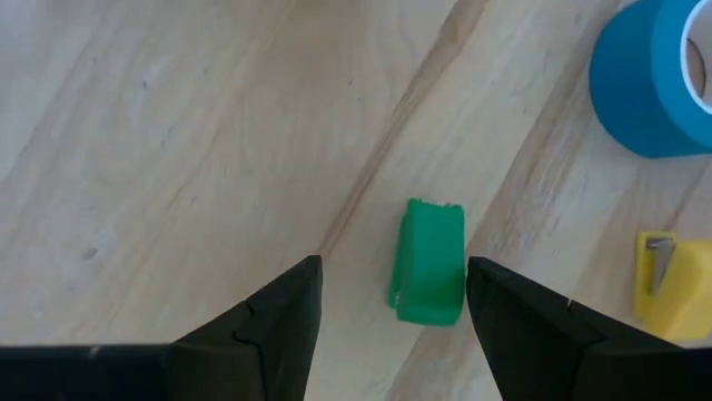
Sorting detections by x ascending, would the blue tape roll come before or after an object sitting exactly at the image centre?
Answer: after
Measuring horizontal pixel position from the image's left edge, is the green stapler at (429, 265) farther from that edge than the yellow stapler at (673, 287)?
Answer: no
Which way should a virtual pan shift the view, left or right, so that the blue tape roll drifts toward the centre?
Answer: right
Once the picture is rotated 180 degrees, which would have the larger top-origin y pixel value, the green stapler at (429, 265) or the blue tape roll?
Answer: the blue tape roll
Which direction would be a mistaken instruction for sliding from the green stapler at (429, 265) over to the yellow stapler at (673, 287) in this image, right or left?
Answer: left
